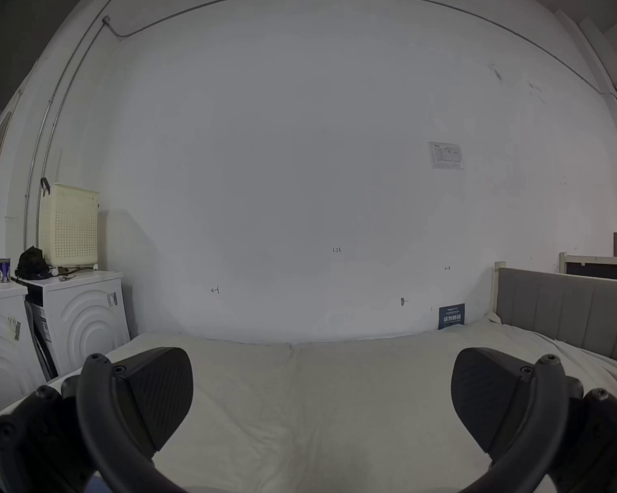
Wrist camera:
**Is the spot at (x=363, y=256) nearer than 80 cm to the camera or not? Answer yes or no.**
no

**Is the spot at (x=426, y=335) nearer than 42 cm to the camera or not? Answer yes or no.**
no

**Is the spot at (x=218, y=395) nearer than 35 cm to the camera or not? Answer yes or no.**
no

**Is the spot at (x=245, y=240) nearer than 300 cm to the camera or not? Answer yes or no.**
yes

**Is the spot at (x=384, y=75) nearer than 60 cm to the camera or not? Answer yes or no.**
no

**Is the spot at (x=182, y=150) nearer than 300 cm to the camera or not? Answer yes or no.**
yes

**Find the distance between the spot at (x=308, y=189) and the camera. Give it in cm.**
114.0 cm

